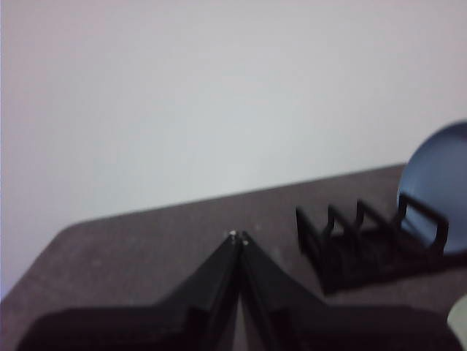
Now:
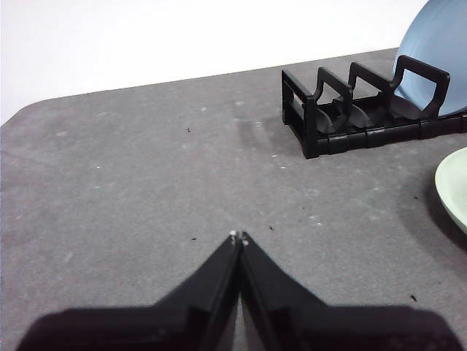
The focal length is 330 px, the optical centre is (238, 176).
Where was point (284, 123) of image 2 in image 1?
[301, 252]
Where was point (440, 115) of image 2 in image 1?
[445, 253]
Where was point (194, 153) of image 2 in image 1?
hidden
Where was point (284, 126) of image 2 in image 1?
[301, 256]
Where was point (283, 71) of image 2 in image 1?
[297, 208]
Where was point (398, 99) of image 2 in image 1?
[404, 233]
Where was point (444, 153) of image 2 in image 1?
[453, 293]
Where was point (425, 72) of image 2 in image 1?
[425, 213]
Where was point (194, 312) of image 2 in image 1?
on the gripper
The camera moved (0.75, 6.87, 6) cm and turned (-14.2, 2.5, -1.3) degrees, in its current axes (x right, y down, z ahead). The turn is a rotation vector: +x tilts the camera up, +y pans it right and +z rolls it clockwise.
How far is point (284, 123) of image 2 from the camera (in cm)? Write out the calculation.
Match in image 1: (301, 252)
Lens distortion: small
Without the rotation = (301, 252) rotated by (14.2, -2.5, 1.3) degrees = (284, 170)
Disparity in y = 170 - 123 = 47 px
Pixels from centre = 170 - 176 = -6 px
Depth = (focal length * move down - pixels from centre * move ahead) / disparity = (330 * 6.87 - (-6) * 6) / 47 = (2267.1 - (-36)) / 47 = 2303.1 / 47 = 49.0 cm
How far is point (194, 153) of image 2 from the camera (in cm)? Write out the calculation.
Match in image 1: hidden, so can't triangulate
Depth ≈ 45.0 cm
